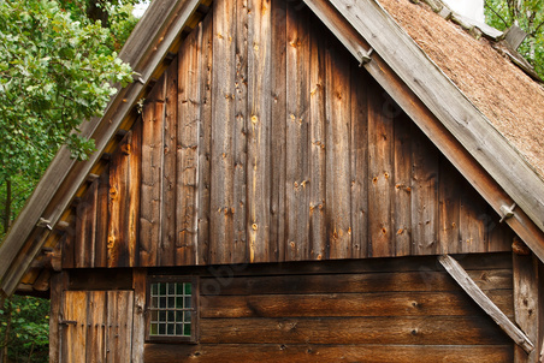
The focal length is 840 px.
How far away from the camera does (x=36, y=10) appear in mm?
7596

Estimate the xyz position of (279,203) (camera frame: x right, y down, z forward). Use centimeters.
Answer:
(9, 24, 892)

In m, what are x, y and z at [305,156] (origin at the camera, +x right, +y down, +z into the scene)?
(0.35, -0.25, 8.81)

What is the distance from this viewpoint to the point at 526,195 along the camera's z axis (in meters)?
7.02

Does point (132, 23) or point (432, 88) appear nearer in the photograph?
point (432, 88)

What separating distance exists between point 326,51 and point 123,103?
253 cm

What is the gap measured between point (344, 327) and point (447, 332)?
3.75 feet

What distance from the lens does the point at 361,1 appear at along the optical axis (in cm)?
818

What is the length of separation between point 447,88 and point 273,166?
2.25 metres

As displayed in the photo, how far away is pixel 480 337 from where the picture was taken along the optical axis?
25.1ft

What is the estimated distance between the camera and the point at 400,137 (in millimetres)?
8182

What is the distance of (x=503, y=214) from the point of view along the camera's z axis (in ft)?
23.5

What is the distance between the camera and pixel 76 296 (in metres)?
10.6

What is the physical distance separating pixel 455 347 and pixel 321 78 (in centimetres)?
307

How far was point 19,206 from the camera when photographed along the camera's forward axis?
18.2 metres

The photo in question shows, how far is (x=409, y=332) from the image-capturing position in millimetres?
8059

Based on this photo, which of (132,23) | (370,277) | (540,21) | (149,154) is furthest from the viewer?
(540,21)

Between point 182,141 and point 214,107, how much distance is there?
56 cm

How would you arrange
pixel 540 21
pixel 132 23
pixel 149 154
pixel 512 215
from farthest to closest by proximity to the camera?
pixel 540 21 > pixel 132 23 > pixel 149 154 > pixel 512 215

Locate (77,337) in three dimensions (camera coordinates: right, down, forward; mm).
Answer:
(-2395, 1938, 10548)

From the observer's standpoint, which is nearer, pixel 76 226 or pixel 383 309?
pixel 383 309

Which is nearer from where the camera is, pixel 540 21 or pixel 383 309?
pixel 383 309

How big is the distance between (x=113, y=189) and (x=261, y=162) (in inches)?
83.5
